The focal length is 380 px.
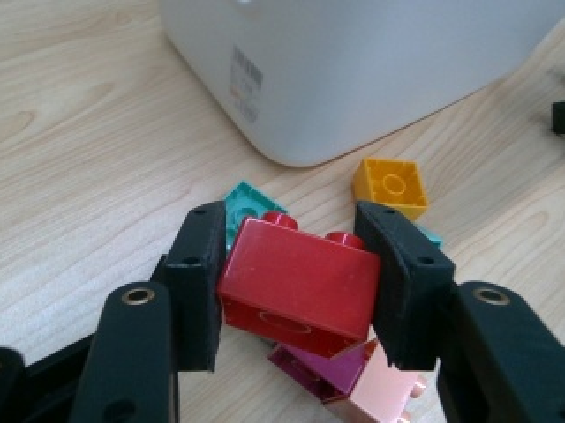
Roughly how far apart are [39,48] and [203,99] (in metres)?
0.114

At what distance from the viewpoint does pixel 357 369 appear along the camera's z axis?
152mm

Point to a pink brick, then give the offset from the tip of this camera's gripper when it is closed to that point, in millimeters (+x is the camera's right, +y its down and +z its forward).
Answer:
(380, 393), offset (36, 62, 34)

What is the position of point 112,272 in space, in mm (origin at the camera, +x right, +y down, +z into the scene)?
(-82, 29, 178)

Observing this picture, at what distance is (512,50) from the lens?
0.264m

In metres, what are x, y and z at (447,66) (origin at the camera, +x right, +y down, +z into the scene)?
(0.089, -0.079, 0.215)

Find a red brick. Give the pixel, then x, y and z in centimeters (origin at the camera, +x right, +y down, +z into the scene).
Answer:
(297,281), at (0.3, 1.5, 8.5)

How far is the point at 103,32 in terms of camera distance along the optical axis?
10.17 inches

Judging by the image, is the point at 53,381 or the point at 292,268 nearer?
the point at 53,381

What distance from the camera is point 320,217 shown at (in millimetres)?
220

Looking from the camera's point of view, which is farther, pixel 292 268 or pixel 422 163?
pixel 422 163

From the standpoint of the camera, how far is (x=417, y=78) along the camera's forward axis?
0.204 m

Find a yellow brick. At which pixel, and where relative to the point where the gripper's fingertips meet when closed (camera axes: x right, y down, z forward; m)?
(392,185), offset (0.061, -0.022, 0.106)

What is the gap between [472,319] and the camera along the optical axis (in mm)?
65

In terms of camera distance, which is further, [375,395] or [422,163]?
[422,163]

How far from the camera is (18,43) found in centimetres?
23.8

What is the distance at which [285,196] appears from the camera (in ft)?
0.728

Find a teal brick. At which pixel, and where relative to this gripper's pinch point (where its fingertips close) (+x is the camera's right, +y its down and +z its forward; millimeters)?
(248, 201), offset (-20, -13, 92)

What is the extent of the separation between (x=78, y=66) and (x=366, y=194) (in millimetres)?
199

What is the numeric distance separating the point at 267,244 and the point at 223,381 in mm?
105

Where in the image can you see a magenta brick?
(320, 365)

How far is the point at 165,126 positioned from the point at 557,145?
0.926ft
